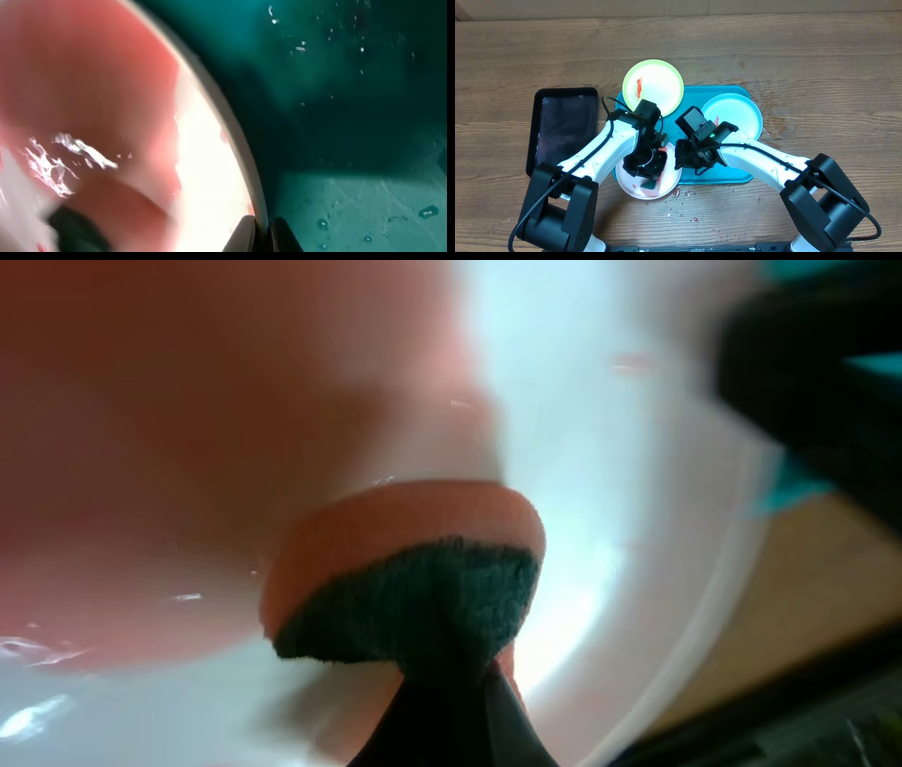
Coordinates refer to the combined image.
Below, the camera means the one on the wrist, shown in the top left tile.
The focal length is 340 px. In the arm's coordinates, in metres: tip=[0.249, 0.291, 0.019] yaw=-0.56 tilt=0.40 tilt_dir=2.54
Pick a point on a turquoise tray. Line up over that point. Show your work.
Turquoise tray: pixel (431, 49)
Where the gripper would land: (289, 185)
Offset right in the picture ≈ 0.035 m
Offset up in the picture ≈ 0.050 m
Picture right, in the arm's axes = (cos(yaw), sin(yaw)) = (cos(-0.56), sin(-0.56)) = (0.847, -0.531)
Picture up, in the arm's axes = (-sin(yaw), cos(yaw)) = (0.531, 0.847)
Move = offset right · picture right + offset up · picture up = 0.035 · (0.847, -0.531) + 0.050 · (0.531, 0.847) = (0.056, 0.024) m
Goal = tip + move = (0.249, 0.291) + (0.056, 0.024) = (0.305, 0.315) m
Length of the move = √(0.056² + 0.024²) = 0.061 m
Lined up already (within 0.02 m)? 0.061 ≥ 0.02, so no
